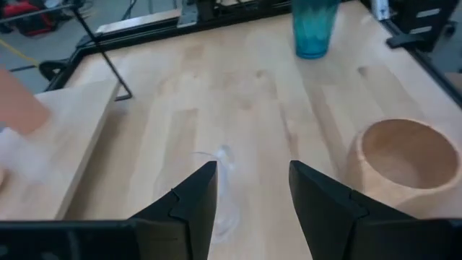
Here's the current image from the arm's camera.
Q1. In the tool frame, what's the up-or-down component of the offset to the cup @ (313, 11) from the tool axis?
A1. 4.3 inches up

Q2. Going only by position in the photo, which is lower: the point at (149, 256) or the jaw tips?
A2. The point at (149, 256)

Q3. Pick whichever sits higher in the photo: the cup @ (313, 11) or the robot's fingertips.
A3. The cup @ (313, 11)

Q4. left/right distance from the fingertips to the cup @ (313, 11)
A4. 4.6 inches right

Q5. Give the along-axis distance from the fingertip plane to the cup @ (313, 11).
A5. Approximately 12.5 inches

